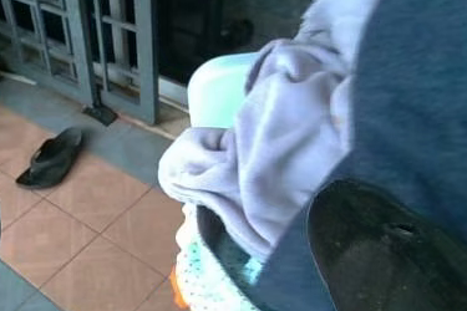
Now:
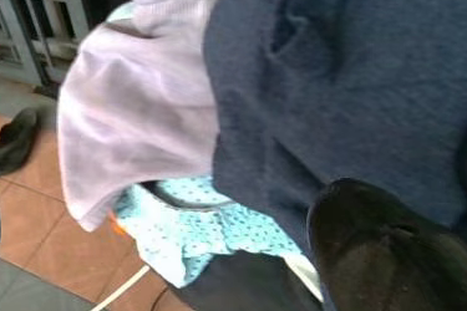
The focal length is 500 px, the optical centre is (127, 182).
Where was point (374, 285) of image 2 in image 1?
on the gripper
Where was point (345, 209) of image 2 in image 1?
on the gripper
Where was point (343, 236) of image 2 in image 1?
on the gripper
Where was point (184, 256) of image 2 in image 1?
out of view
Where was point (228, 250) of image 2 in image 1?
out of view
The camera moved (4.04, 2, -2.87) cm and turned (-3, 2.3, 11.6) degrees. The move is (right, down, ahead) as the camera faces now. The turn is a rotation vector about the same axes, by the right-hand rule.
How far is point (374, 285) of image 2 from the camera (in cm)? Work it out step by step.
Match in image 1: it moves with the camera, so can't triangulate
Depth: about 7.8 cm
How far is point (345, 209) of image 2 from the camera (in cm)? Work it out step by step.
Match in image 1: it moves with the camera, so can't triangulate
Depth: about 9.0 cm
